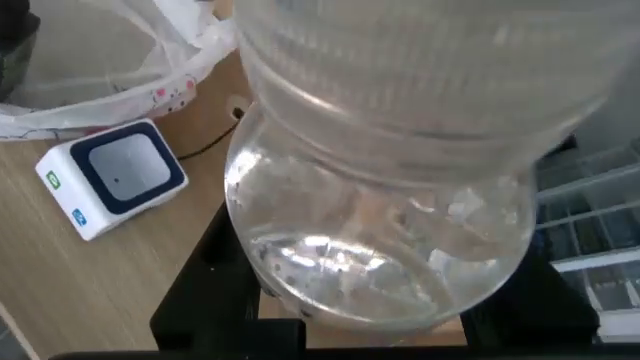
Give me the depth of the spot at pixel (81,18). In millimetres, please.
around 421 millimetres

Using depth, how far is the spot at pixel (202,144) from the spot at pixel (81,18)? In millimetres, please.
around 218 millimetres

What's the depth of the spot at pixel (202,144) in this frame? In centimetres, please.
around 50.9 centimetres

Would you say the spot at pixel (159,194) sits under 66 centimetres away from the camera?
yes

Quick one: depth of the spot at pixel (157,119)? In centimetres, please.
around 46.8 centimetres

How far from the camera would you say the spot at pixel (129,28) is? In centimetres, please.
around 46.1 centimetres

